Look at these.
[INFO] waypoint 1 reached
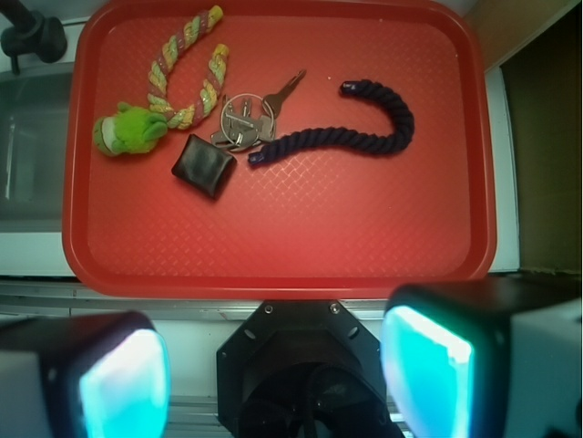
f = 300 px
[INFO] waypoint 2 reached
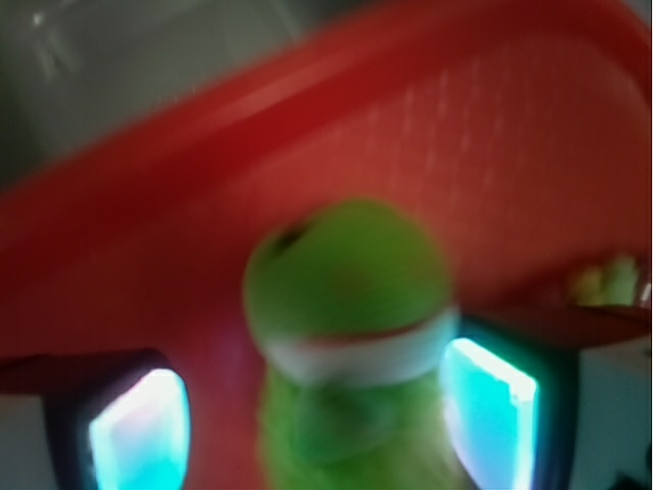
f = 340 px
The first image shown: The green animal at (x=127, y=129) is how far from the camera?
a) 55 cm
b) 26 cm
b)
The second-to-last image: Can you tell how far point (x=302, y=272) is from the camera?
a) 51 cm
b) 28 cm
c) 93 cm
b)
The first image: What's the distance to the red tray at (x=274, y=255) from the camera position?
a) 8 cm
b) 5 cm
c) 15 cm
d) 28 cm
d)
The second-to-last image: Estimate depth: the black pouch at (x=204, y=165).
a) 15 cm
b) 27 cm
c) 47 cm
b)
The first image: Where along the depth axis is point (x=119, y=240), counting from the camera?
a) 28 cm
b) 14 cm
a)
